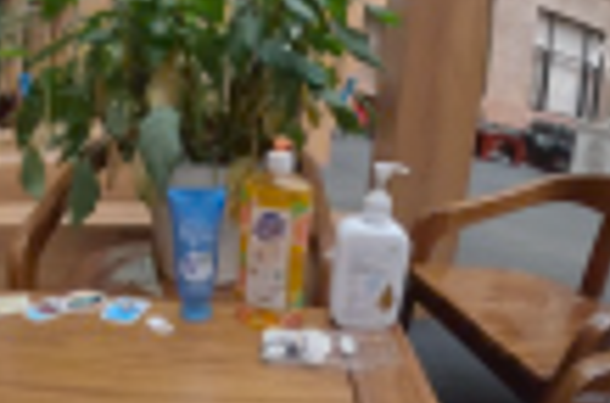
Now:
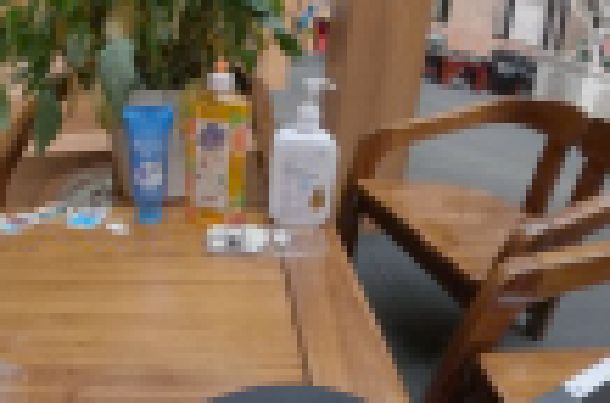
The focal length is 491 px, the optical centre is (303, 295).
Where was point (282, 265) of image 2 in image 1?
[350, 379]
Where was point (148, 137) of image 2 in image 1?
[196, 224]
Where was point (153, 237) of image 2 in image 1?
[200, 338]
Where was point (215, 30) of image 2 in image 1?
[265, 103]
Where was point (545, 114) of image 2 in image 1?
[601, 191]
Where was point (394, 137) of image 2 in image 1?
[450, 220]
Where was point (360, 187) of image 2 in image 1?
[417, 276]
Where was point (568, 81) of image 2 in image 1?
[606, 150]
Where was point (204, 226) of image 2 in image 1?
[258, 328]
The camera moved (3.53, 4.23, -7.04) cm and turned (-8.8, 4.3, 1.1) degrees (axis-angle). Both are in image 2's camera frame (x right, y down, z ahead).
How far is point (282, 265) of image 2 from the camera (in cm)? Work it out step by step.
Same point in image 1: (350, 379)
Lens distortion: small
Without the rotation = (350, 379) rotated by (8.8, -4.3, -1.1) degrees = (313, 302)
Shift in y = 302 - 265 = 37 px
Pixels from centre = 302 - 295 = 7 px
Depth = (focal length * move down - pixels from centre * move ahead) / shift = (491 * 4.23 - 7 * (-7.04)) / 37 = (2076.93 - (-49.28)) / 37 = 2126.21 / 37 = 57.5 cm
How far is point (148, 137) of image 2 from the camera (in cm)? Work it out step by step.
Same point in image 1: (196, 224)
Lens distortion: too large to triangulate
Estimated depth ~ 58.3 cm
